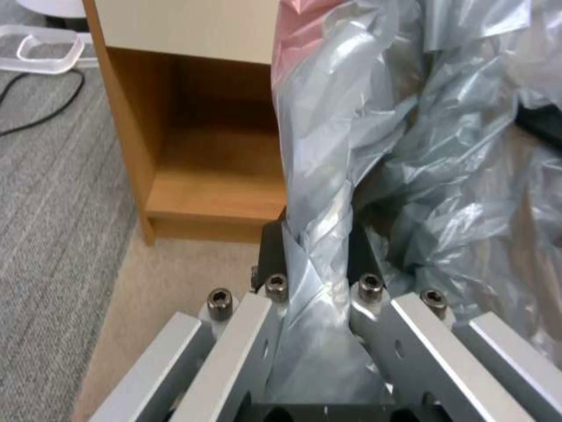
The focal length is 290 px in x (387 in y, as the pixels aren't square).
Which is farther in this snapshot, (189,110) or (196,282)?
(189,110)

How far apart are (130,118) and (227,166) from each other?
186 millimetres

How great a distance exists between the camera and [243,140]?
0.592 meters

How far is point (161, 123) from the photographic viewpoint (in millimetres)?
530

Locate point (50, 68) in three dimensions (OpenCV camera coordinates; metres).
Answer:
(-0.615, -0.284, 0.755)

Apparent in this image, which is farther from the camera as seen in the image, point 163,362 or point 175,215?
point 175,215

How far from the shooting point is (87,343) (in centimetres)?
41.2

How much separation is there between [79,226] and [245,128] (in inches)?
13.54

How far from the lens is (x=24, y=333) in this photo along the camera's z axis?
40.8cm

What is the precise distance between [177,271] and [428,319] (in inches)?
18.31

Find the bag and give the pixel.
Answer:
(374, 129)

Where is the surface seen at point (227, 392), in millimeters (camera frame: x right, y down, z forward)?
(-12, 31, 64)

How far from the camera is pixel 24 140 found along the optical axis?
61.3 centimetres

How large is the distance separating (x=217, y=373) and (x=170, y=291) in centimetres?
43.6

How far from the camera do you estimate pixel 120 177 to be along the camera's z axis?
59.3 centimetres

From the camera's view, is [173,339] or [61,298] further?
[61,298]

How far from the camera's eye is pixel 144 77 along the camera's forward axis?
438mm

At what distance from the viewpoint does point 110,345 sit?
1.353 ft
